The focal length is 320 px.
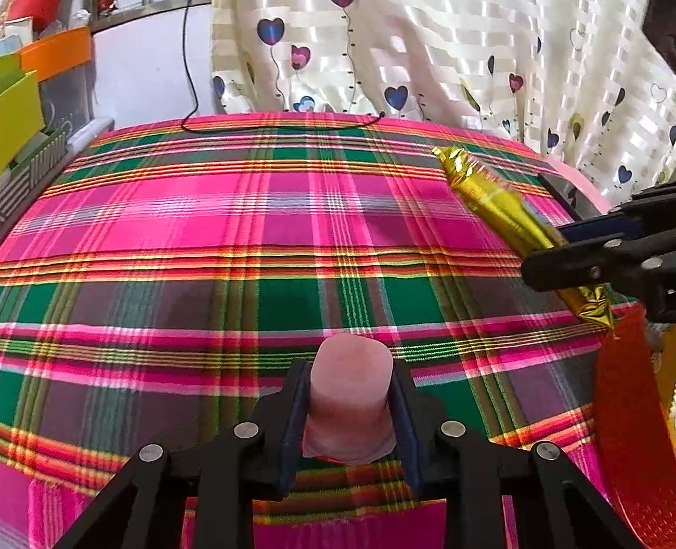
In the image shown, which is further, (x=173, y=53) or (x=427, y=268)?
(x=173, y=53)

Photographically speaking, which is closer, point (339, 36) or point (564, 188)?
point (564, 188)

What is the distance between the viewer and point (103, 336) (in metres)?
0.149

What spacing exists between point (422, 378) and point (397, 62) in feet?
1.641

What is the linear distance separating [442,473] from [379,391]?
32mm

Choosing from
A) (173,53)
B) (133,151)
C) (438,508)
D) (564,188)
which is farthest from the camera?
(173,53)

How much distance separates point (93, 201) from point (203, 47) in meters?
0.392

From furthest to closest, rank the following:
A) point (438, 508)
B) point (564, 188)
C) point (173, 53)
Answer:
point (173, 53) → point (564, 188) → point (438, 508)

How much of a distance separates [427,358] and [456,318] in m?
0.038

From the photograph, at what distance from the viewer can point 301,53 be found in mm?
455

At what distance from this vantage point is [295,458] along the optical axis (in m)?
0.074

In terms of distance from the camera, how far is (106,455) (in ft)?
0.342

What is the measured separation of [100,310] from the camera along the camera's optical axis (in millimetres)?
161

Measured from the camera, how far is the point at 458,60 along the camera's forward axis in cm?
44.0

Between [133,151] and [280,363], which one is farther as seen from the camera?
[133,151]

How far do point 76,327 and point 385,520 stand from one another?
20.2 cm

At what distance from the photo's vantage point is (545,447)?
0.200 feet

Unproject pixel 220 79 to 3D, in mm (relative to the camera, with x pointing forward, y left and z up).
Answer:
(454, 205, 341)

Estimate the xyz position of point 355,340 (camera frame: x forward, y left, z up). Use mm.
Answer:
(101, -6, -21)

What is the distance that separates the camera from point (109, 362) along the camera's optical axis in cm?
13.9

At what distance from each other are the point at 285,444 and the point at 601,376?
0.668 ft

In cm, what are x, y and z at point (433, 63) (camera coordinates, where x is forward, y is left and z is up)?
(41.8, -15.2, 34.3)

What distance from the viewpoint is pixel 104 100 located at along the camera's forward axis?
0.463 metres
